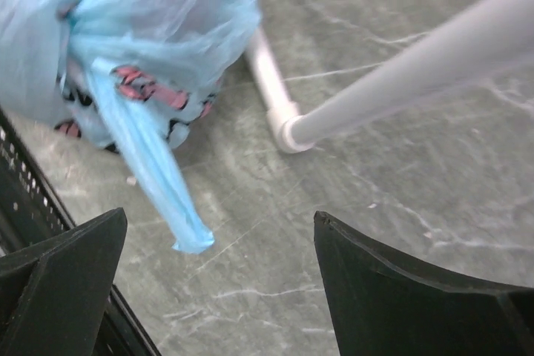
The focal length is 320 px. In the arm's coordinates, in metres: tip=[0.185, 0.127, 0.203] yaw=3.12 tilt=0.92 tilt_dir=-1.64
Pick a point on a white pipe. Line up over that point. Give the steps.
White pipe: pixel (484, 42)
Spot straight below the gripper: (212, 203)
Offset right in the picture ~ 0.083 m
Offset up in the picture ~ 0.059 m
Picture right, in the arm's axes = (cos(yaw), sin(yaw)) = (cos(3.12), sin(3.12)) = (-1.000, 0.022)
Picture up, in the arm's axes = (-sin(yaw), cos(yaw)) = (-0.022, -1.000)
Move = offset right * picture right + offset up * picture up = 0.083 * (-1.000, 0.022) + 0.059 * (-0.022, -1.000) = (-0.084, -0.057) m
New position = tip + move = (0.185, 0.127) + (-0.084, -0.057) = (0.101, 0.070) m
Distance to move = sqrt((-0.084)**2 + (-0.057)**2) = 0.102 m
Lined up before moving (within 0.02 m)? 0.102 >= 0.02, so no
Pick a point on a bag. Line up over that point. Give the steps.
Bag: pixel (135, 53)
Spot straight below the gripper: (212, 203)
Offset right in the picture ~ -0.056 m
Offset up in the picture ~ 0.108 m
Picture right, in the arm's axes = (cos(yaw), sin(yaw)) = (cos(3.12), sin(3.12)) = (-1.000, 0.022)
Picture up, in the arm's axes = (-sin(yaw), cos(yaw)) = (-0.022, -1.000)
Move = offset right * picture right + offset up * picture up = -0.056 * (-1.000, 0.022) + 0.108 * (-0.022, -1.000) = (0.054, -0.109) m
New position = tip + move = (0.185, 0.127) + (0.054, -0.109) = (0.239, 0.018) m
Distance to move = sqrt(0.054**2 + (-0.109)**2) = 0.122 m
Lined up before moving (within 0.02 m)? 0.122 >= 0.02, so no
